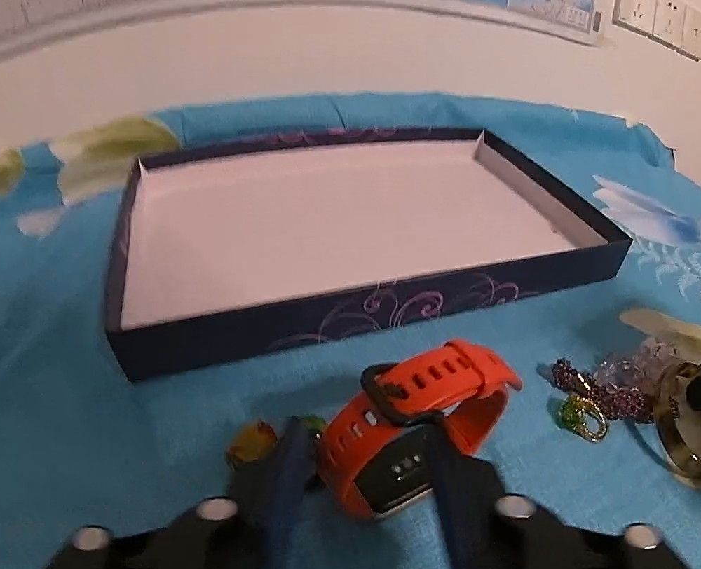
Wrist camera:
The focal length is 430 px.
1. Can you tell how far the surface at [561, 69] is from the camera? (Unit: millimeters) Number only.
436
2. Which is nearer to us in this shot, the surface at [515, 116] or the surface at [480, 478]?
surface at [480, 478]
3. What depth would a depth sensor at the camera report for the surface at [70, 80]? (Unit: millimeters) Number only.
292
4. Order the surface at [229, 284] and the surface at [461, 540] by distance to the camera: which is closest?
surface at [461, 540]
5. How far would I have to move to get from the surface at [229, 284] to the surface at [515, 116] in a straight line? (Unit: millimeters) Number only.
380
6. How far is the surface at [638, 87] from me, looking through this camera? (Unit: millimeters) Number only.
479
